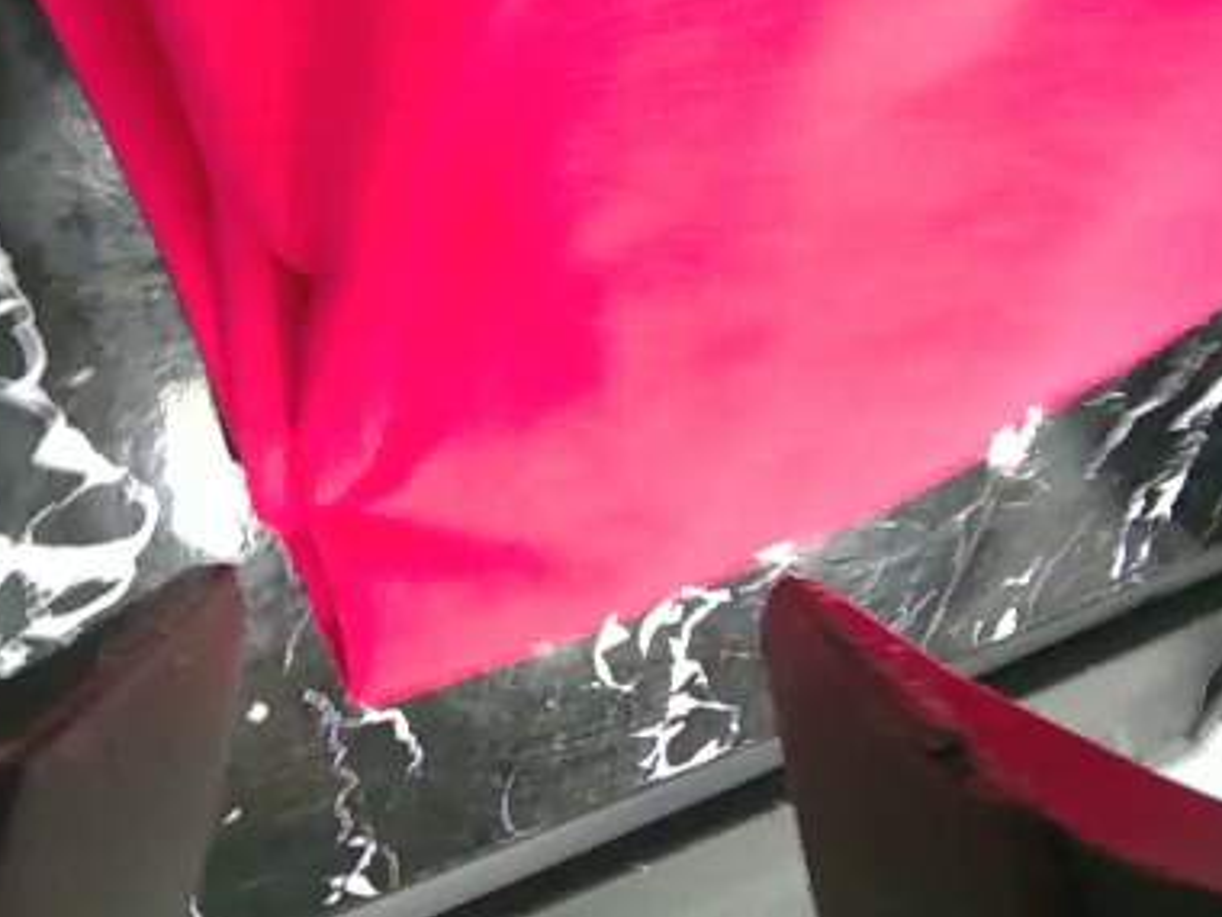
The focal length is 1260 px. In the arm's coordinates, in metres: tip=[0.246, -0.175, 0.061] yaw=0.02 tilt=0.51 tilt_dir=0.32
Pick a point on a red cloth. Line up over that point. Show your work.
Red cloth: pixel (667, 88)
Going straight down, the gripper lands at: (410, 465)
Error right in the image ≈ 0.033 m
Error up in the image ≈ 0.049 m
Image right, in the arm's axes = (cos(yaw), sin(yaw)) = (cos(0.02), sin(0.02)) = (1.000, 0.020)
Image up, in the arm's axes = (-sin(yaw), cos(yaw)) = (-0.020, 1.000)
Move = error right * image right + error up * image up = 0.033 * (1.000, 0.020) + 0.049 * (-0.020, 1.000) = (0.032, 0.050) m
Goal = tip + move = (0.246, -0.175) + (0.032, 0.050) = (0.278, -0.125) m
Distance to move = sqrt(0.032^2 + 0.050^2) = 0.059 m
Lined up to begin with (within 0.02 m)? 0.059 >= 0.02, so no
